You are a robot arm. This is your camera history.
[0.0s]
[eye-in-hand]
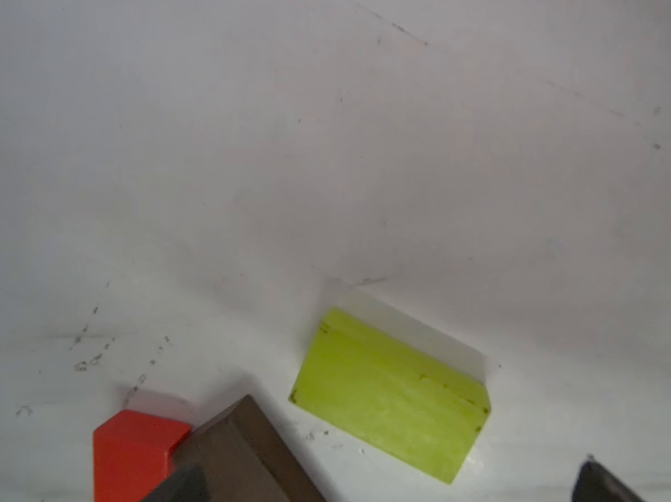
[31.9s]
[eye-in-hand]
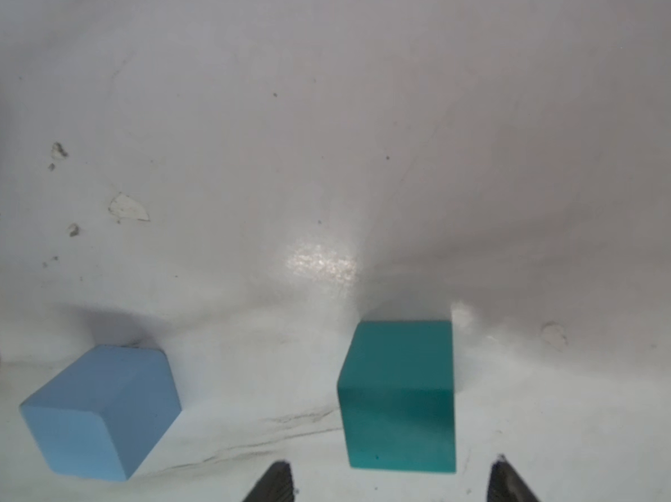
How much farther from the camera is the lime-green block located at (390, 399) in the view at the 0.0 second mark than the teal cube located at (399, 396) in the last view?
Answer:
2.3 cm
